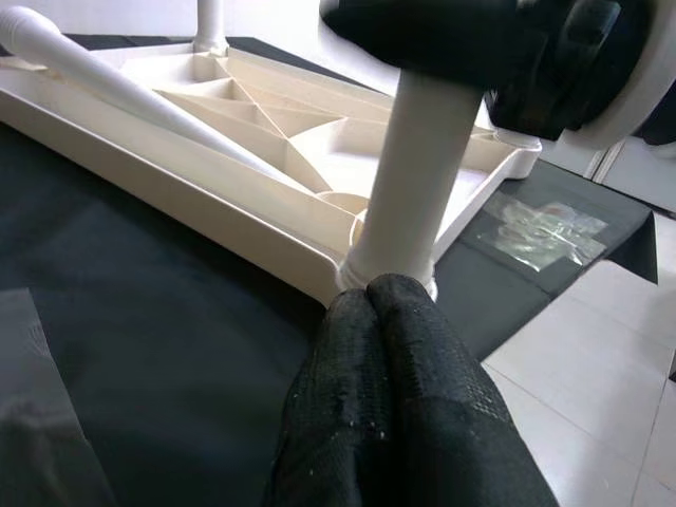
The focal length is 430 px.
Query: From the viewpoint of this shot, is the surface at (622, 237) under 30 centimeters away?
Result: No.
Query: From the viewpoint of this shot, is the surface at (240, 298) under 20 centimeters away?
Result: No.
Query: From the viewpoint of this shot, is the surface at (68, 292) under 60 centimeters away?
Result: Yes.
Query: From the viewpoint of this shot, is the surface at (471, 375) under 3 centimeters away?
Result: No.
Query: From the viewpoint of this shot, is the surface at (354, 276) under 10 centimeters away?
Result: No.
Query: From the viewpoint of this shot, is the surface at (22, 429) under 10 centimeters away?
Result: No.
